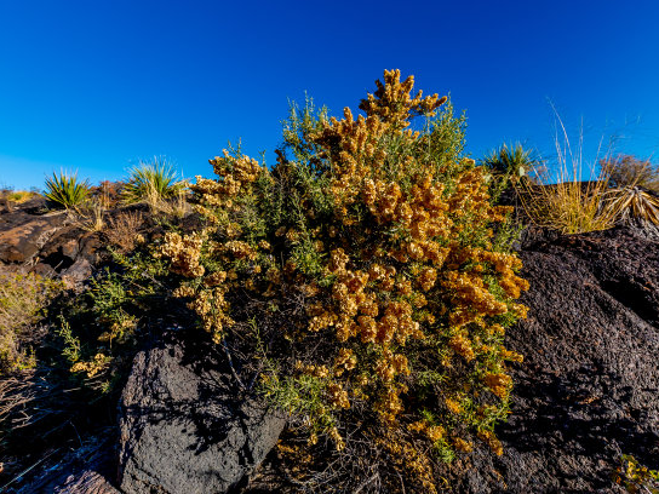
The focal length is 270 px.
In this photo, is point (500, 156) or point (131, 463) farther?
point (500, 156)

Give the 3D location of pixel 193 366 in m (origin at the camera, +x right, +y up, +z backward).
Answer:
(-1.42, -1.23, -2.74)

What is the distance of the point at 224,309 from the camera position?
2550 millimetres

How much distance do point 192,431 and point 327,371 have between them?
1.48 meters

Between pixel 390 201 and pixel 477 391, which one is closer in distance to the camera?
pixel 390 201

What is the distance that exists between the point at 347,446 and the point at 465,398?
1.17m

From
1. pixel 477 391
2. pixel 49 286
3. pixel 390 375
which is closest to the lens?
pixel 390 375

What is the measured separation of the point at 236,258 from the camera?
2.60m

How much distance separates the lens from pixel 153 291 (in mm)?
3083

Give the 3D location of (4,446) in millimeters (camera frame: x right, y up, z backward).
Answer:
(-4128, -2522, -3242)

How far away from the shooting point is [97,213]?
24.0 ft

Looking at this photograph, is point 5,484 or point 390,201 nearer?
point 390,201

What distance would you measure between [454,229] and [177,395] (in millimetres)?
3189

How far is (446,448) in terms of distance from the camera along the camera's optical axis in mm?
2378

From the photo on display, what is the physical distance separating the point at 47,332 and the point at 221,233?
3661mm

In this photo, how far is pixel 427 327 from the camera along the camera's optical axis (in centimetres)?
269

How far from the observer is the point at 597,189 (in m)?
4.79

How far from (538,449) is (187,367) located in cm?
338

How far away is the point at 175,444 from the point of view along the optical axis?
244 centimetres

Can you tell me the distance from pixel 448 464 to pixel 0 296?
6919mm

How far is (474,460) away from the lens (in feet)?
8.23

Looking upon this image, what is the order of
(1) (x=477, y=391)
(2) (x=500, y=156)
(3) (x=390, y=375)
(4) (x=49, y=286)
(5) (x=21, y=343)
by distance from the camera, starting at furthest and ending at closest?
(2) (x=500, y=156), (4) (x=49, y=286), (5) (x=21, y=343), (1) (x=477, y=391), (3) (x=390, y=375)

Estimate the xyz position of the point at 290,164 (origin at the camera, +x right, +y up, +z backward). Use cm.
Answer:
(-52, 107, -349)
